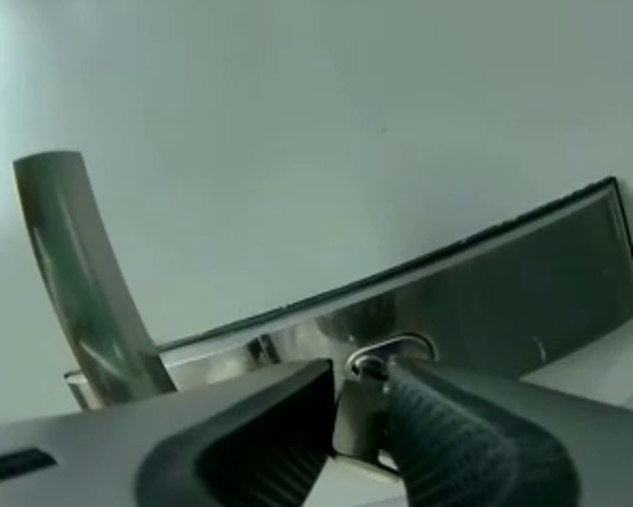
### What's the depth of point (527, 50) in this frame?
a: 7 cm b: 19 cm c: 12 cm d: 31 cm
c

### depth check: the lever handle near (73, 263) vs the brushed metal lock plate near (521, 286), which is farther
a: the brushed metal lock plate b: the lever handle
a

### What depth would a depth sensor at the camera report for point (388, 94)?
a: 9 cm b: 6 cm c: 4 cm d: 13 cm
d

